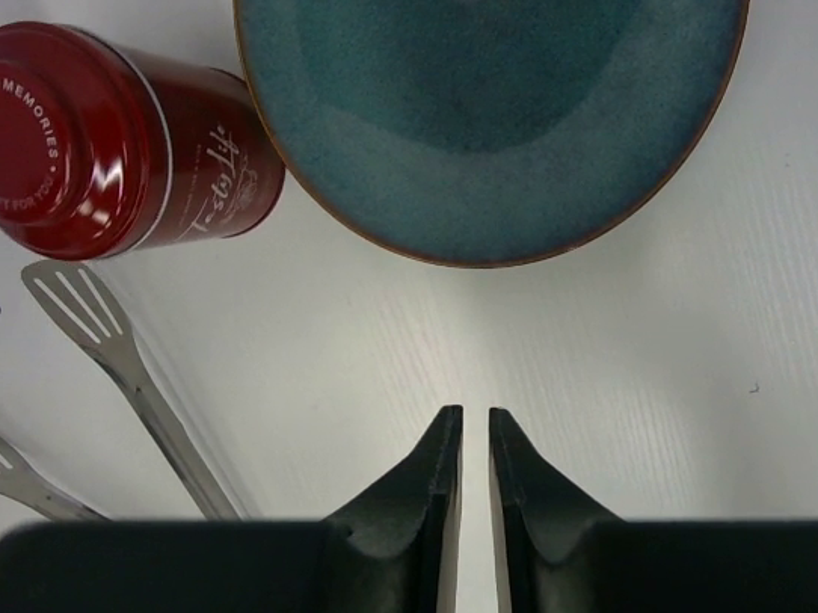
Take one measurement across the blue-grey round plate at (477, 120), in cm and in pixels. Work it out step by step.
Actual size ≈ 19.4 cm
Edges: (264, 120), (708, 120)
Size in the image = 708 - 264 = 444 px
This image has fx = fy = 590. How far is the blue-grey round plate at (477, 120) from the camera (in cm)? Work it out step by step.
Distance = focal length * actual size / size in the image = 590 * 19.4 / 444 = 25.8 cm
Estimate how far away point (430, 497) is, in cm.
9.1
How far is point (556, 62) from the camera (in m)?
0.258
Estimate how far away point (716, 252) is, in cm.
27.4
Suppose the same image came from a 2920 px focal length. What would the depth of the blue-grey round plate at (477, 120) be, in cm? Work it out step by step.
Distance = focal length * actual size / size in the image = 2920 * 19.4 / 444 = 127.6 cm
